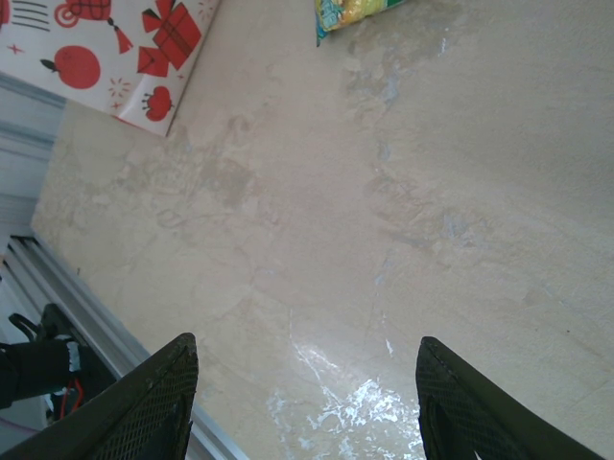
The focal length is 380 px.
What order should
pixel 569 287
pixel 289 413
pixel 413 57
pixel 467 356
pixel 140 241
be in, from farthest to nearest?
pixel 140 241 → pixel 289 413 → pixel 413 57 → pixel 467 356 → pixel 569 287

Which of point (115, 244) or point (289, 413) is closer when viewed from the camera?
point (289, 413)

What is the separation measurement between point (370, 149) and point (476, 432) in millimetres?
227

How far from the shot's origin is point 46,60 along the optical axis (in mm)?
304

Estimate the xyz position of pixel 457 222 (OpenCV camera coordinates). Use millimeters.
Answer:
(93, -3, 231)

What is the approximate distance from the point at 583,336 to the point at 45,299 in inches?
24.64

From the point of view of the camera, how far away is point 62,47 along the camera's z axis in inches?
12.03

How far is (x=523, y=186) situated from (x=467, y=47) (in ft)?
0.321

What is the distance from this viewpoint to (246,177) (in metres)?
0.339

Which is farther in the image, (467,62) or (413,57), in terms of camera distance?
(413,57)

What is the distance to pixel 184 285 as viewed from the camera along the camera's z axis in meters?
0.370

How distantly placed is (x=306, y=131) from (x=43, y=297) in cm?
48.6

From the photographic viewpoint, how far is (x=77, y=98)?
336mm

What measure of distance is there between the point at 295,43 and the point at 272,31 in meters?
0.033

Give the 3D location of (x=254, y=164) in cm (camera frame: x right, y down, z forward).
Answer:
(-4.4, -5.6, 33.5)

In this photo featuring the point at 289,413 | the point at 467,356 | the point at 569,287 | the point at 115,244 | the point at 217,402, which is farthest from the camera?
the point at 115,244

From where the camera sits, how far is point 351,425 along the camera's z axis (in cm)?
25.4

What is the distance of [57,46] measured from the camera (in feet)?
0.994

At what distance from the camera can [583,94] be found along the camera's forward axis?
201 mm

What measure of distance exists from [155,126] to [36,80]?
0.112 meters

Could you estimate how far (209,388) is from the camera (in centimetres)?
33.4

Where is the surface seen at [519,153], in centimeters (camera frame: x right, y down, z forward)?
(12.3, -4.2, 21.6)

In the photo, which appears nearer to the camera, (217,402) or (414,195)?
(414,195)
